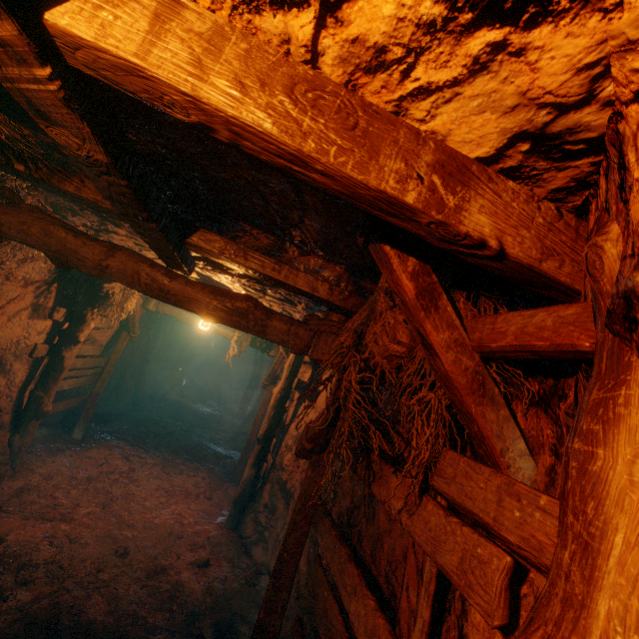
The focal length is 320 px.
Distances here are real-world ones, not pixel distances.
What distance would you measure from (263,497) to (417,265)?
6.24 meters

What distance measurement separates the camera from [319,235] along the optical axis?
2666 mm

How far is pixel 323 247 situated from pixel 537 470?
2.16 meters

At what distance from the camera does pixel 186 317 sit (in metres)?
9.09

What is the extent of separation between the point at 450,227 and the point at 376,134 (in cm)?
39

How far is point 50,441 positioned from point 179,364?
9720mm

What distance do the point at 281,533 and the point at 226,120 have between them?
20.7 ft

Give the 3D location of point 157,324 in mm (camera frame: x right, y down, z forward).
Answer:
(-6709, 227, 13211)

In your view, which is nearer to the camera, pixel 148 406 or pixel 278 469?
pixel 278 469

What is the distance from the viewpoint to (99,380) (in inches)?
329

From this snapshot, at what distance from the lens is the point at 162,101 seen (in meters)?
1.00

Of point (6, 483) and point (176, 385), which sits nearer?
point (6, 483)

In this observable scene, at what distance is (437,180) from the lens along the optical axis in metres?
1.08

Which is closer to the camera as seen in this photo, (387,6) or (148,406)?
(387,6)

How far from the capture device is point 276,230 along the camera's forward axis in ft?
9.39

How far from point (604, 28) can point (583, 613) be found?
1.38 metres

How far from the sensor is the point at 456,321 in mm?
1599

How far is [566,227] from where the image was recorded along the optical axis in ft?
3.92

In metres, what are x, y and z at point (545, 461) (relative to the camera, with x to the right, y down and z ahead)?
(1.13, 0.71, 1.59)

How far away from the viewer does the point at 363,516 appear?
2.92 meters

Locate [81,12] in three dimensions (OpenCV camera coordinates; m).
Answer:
(-0.65, -0.84, 0.87)

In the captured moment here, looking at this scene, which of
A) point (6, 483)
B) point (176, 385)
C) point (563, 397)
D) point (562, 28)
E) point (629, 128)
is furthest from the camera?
point (176, 385)

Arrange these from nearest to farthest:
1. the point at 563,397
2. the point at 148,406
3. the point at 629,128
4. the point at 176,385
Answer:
the point at 629,128 → the point at 563,397 → the point at 148,406 → the point at 176,385
